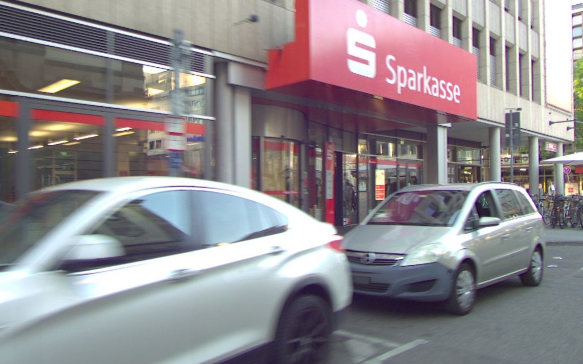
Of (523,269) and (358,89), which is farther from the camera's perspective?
(358,89)

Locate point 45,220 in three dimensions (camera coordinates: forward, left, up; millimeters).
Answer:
(2686, 1437, -216)

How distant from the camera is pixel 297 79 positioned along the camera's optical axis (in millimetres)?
10045

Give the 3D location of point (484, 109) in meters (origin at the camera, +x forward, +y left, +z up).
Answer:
(19.58, -7.16, 2.65)

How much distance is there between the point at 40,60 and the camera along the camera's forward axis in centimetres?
773

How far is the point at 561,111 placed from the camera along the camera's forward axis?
89.8 feet

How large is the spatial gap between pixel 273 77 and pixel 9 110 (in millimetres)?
5488

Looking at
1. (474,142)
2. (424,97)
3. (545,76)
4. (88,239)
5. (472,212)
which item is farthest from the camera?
(474,142)

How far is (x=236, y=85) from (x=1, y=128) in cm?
1039

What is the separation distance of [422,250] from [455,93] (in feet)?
32.6

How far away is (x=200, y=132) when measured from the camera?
362 inches

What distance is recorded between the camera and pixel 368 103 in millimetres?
13017

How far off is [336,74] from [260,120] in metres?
2.69

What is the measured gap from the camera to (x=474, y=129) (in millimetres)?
23483

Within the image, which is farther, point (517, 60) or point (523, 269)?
point (517, 60)

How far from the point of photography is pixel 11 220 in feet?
9.99

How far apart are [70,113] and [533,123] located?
72.3ft

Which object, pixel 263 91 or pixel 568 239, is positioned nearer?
pixel 263 91

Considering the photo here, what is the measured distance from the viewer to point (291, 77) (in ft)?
33.2

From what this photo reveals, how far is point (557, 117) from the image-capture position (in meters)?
26.8

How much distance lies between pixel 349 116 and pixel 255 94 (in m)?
4.57

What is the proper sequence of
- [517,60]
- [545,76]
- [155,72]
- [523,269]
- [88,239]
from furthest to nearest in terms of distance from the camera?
[545,76]
[517,60]
[155,72]
[523,269]
[88,239]

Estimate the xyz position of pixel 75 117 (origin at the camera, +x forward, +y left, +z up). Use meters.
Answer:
(7.27, 3.38, 0.98)
